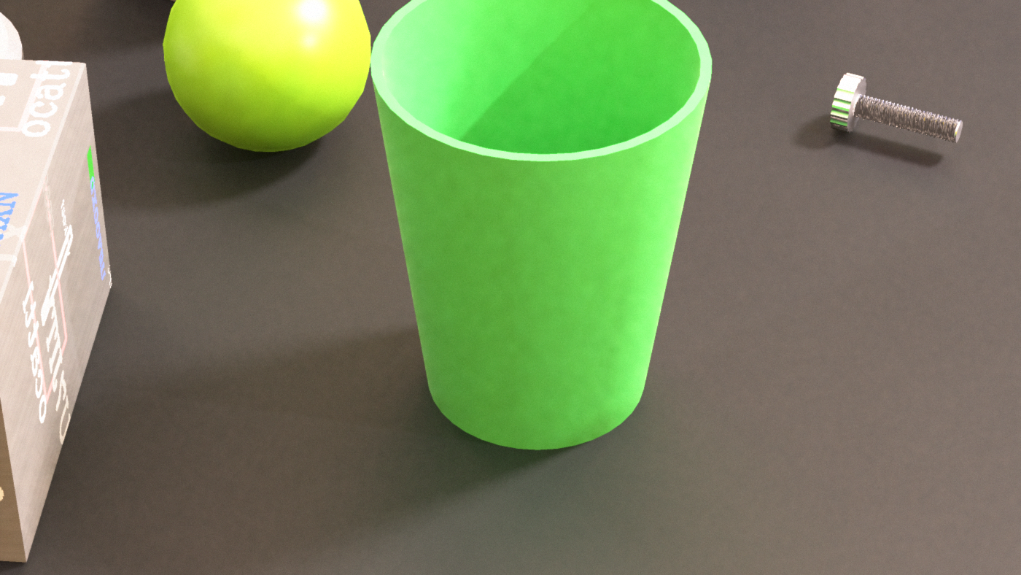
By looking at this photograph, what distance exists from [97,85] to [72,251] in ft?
0.50

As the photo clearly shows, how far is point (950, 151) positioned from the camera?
0.86 meters

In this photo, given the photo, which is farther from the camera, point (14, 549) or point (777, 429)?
point (777, 429)

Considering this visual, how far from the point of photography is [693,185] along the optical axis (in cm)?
84.2

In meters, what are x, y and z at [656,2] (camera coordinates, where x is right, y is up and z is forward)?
(0.041, 0.079, 0.720)

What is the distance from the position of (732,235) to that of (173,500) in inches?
8.07

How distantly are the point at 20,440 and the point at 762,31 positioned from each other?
337mm

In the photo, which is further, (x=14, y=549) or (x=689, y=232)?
(x=689, y=232)

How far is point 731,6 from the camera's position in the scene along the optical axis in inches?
36.40

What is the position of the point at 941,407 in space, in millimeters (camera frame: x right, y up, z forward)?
(126, -35, 759)

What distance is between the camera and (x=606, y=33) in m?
0.73

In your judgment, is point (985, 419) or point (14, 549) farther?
point (985, 419)

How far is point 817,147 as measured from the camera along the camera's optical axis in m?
0.86

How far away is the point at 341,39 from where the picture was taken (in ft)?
2.71

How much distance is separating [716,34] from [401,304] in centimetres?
18.3

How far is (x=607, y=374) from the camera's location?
0.73m

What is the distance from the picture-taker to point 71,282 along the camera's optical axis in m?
0.74
